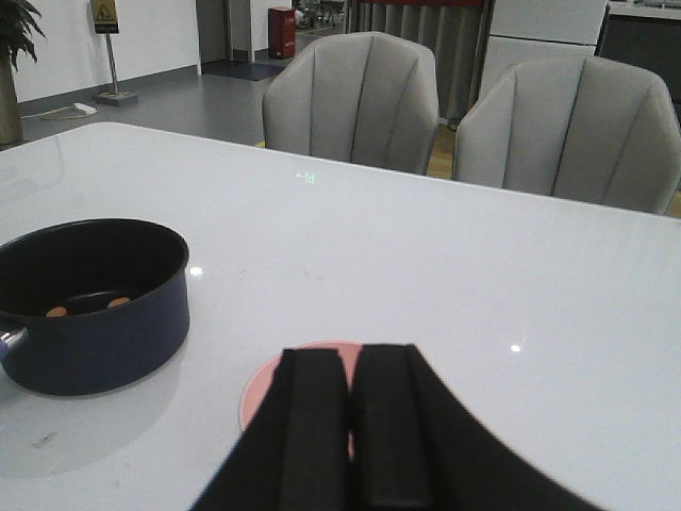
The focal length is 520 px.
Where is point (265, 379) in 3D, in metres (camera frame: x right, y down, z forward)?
(-0.059, 0.101, 0.391)

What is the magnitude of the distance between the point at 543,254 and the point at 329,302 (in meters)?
0.300

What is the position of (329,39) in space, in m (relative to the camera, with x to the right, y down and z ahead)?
(-0.037, -0.483, 1.238)

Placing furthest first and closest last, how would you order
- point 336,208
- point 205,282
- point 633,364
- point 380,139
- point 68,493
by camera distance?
point 380,139
point 336,208
point 205,282
point 633,364
point 68,493

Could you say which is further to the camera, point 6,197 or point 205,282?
point 6,197

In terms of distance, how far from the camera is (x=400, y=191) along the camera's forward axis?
852 millimetres

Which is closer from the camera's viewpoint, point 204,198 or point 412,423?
point 412,423

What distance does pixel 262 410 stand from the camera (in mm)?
90

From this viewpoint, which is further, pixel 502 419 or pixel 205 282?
pixel 205 282

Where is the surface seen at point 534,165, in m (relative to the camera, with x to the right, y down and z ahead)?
(0.413, -0.172, 1.141)

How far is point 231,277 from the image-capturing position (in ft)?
1.999

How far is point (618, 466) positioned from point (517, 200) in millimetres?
496

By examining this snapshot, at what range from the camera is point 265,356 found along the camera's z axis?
0.492 m

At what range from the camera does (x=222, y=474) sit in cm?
7.3

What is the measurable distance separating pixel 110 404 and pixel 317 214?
40.9cm

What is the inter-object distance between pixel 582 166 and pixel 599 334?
26.33 inches

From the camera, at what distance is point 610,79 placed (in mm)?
1067

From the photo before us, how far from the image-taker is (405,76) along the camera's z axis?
119.0 cm

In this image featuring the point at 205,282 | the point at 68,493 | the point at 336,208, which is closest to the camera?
the point at 68,493

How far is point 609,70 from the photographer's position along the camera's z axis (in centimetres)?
107.4

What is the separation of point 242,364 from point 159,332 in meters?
0.079

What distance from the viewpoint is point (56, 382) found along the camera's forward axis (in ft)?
1.390

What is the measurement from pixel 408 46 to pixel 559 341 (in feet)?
2.931
